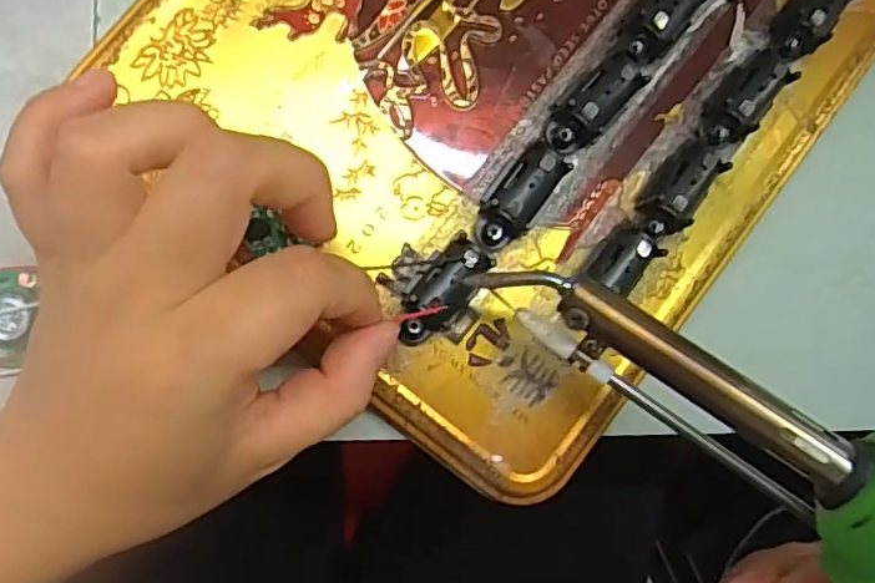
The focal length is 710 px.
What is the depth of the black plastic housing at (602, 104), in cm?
22.2
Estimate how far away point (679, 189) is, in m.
0.221
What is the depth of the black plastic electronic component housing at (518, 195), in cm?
21.9
